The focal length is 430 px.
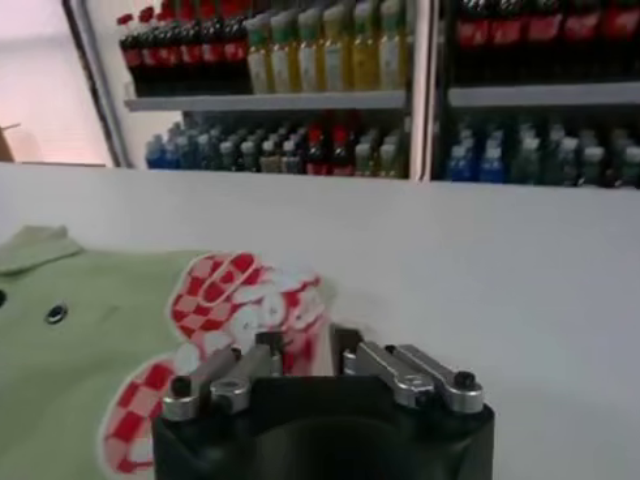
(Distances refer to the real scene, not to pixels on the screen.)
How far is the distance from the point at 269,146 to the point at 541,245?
1.023m

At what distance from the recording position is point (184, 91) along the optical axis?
1276mm

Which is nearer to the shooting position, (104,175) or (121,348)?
(121,348)

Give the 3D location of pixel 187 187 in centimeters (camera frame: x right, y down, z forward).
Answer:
(-15.7, -6.2, 50.2)

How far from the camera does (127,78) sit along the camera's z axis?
2009 mm

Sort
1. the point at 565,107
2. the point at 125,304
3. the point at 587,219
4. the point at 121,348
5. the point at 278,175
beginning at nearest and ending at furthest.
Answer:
the point at 121,348 < the point at 125,304 < the point at 587,219 < the point at 278,175 < the point at 565,107

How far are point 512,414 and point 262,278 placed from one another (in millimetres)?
156

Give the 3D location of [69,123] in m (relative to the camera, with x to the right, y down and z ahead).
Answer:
(-1.352, -0.630, 2.263)

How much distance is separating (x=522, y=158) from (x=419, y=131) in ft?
0.881

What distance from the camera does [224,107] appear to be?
4.074ft

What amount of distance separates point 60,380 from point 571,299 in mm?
313

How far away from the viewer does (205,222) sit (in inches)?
16.63

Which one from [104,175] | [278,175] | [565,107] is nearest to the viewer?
[278,175]

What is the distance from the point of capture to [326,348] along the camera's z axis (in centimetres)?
25.3

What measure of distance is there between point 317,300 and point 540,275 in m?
0.166

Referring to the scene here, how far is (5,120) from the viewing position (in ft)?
7.894

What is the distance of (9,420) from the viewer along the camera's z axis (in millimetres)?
213

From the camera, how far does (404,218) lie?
0.397m

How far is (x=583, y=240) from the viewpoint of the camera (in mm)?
344

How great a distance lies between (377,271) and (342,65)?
35.56 inches

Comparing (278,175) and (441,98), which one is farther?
(441,98)

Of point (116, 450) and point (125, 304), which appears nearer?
point (116, 450)

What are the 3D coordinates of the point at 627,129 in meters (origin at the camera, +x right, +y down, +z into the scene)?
(0.775, -0.278, 1.127)
